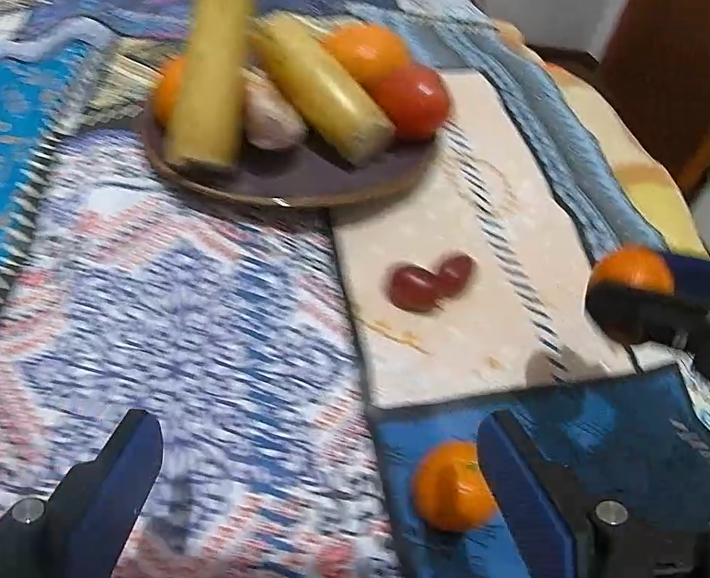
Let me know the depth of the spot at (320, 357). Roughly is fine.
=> About 20 cm.
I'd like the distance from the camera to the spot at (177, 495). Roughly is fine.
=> 15 cm.
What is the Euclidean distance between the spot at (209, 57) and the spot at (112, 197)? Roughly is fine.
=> Close to 9 cm.
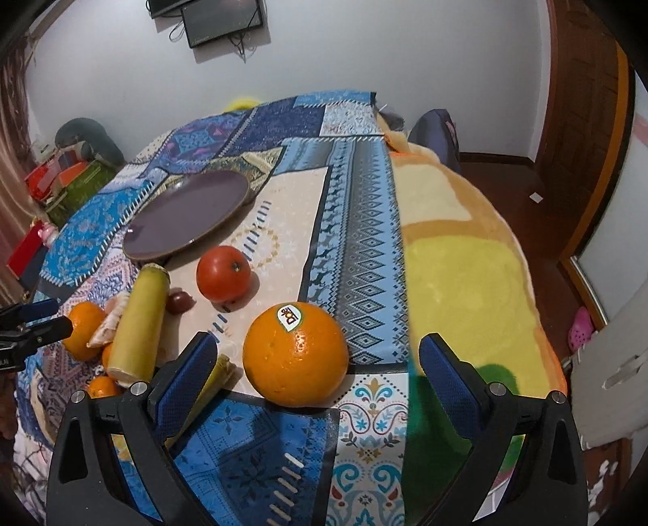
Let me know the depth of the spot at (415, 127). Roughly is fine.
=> About 119 cm.
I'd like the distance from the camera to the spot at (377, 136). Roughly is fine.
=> 40 cm.
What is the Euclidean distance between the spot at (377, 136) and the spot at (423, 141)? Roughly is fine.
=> Close to 97 cm.
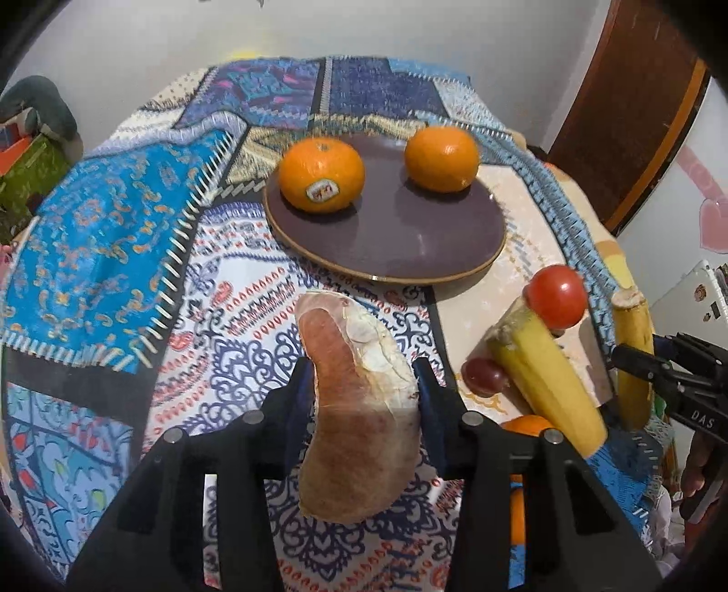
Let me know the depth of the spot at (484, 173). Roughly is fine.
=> About 28 cm.
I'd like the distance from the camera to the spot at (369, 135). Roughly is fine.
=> 25 cm.
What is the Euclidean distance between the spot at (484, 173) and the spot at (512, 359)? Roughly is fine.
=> Close to 24 cm.
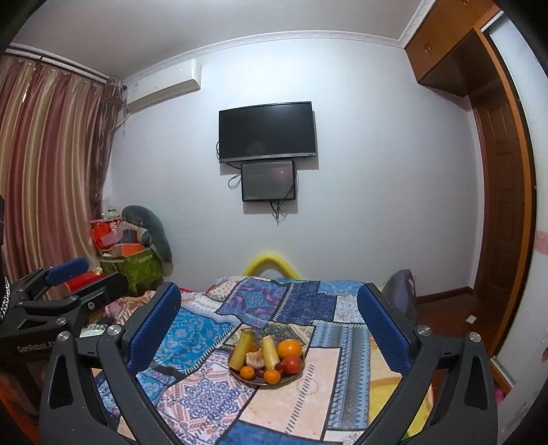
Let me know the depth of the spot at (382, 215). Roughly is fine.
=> About 145 cm.
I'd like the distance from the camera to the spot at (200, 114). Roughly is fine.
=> 157 cm.
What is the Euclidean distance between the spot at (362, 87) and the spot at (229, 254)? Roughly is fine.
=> Close to 177 cm.
